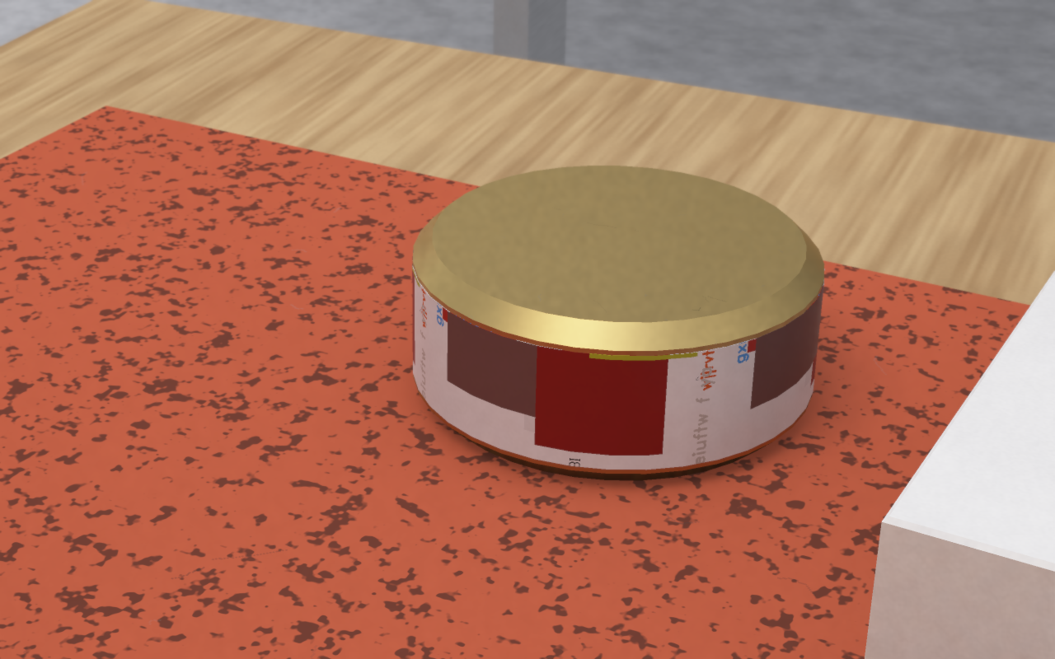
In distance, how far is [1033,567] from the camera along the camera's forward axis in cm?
27.6

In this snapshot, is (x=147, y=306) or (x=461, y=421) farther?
(x=147, y=306)

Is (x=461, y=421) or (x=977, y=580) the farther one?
(x=461, y=421)

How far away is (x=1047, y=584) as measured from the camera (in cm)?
27.6

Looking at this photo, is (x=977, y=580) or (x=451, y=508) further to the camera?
(x=451, y=508)

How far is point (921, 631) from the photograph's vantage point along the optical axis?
29.0 cm

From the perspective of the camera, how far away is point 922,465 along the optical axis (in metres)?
0.298

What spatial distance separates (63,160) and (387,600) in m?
0.223

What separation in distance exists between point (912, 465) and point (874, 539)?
3.0cm

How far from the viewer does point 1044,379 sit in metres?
0.324

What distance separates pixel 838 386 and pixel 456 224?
9.0 centimetres

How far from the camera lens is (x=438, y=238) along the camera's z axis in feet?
1.303

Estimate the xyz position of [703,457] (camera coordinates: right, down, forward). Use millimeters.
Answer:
(34, 25, 378)

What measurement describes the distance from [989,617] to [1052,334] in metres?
0.073

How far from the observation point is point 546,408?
14.67 inches

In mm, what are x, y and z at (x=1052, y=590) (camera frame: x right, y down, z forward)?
(75, 37, 276)

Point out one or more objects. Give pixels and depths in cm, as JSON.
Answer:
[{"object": "can", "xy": [616, 321], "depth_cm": 36.6}]

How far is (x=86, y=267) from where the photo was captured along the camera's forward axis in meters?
0.462
